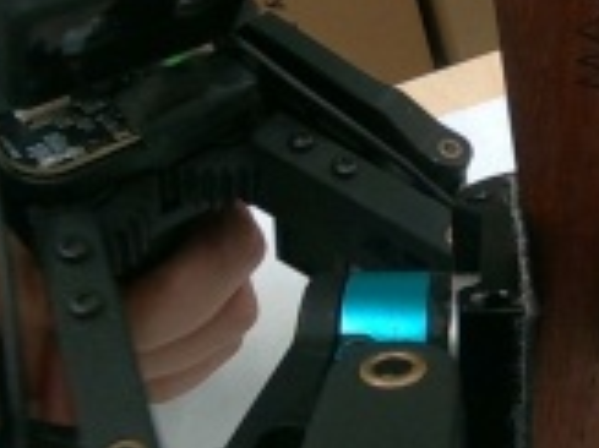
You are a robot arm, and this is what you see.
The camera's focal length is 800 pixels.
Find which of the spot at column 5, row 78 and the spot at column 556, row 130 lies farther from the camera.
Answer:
Looks like the spot at column 5, row 78.
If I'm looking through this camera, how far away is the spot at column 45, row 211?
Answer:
157 millimetres from the camera.
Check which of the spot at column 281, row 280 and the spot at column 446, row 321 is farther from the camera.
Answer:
The spot at column 281, row 280, I'd say.
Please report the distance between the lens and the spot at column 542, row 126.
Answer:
78 millimetres or so.
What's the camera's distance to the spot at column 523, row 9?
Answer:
I'd say 72 millimetres.
